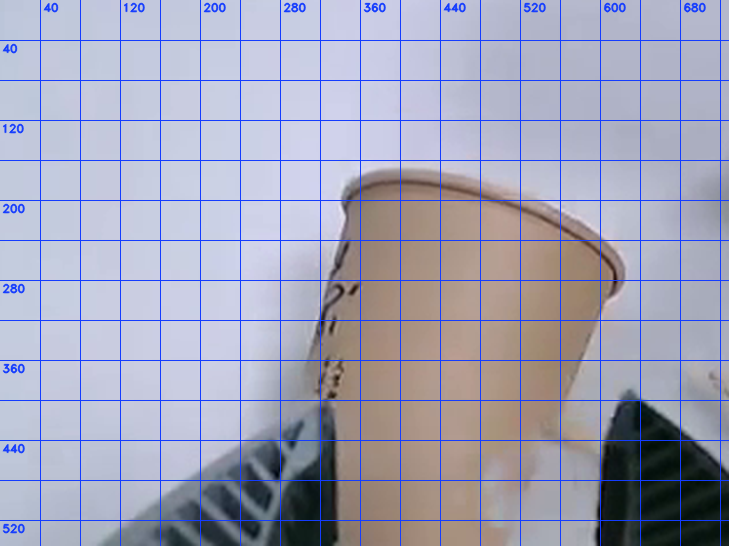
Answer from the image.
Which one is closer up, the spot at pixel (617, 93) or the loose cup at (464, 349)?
The loose cup at (464, 349).
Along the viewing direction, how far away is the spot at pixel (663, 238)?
~28.7 centimetres.
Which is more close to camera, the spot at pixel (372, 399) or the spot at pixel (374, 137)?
The spot at pixel (372, 399).
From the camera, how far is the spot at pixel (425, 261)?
~22.6 centimetres.
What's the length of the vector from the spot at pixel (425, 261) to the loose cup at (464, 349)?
~2.1 centimetres.
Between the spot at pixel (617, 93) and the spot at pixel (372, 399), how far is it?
~14.7 centimetres.
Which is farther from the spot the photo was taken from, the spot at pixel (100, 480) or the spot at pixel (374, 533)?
The spot at pixel (100, 480).
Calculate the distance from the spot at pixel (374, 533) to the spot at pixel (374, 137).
~16.0 centimetres.
